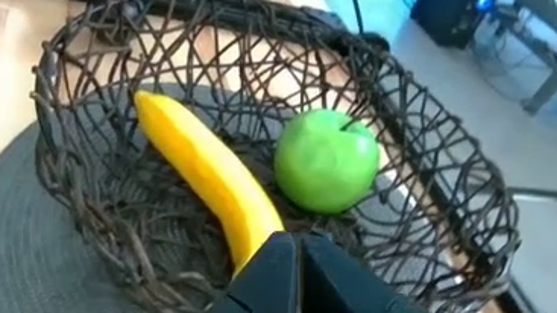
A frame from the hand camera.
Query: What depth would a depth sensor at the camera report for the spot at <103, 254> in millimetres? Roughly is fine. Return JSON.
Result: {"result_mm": 208}
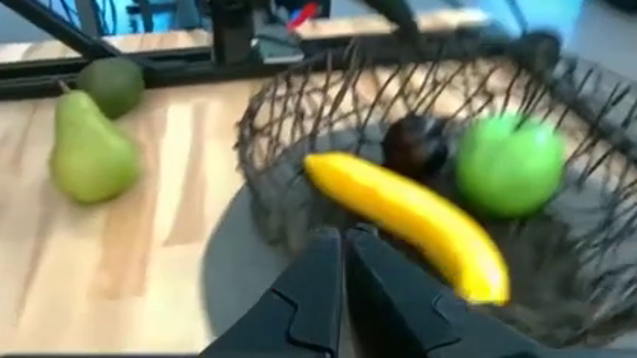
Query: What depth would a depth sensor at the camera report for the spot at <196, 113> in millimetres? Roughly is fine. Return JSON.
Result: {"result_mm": 565}
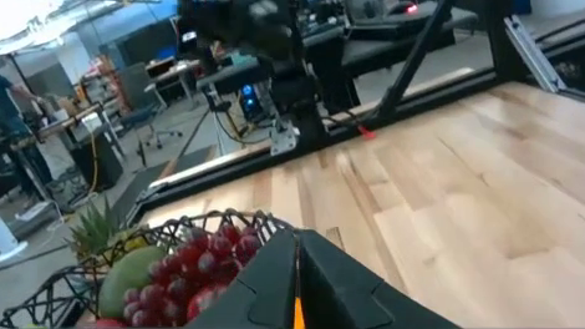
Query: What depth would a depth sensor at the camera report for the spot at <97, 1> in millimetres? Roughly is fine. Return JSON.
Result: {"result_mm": 4191}
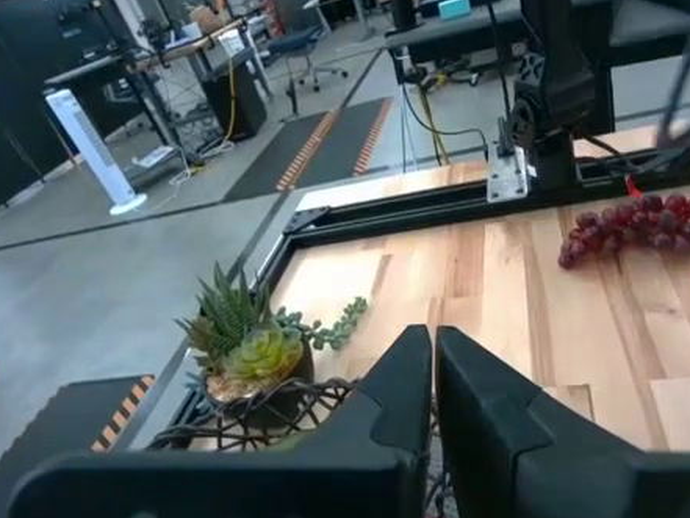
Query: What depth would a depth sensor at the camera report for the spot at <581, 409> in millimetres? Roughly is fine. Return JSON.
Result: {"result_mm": 366}
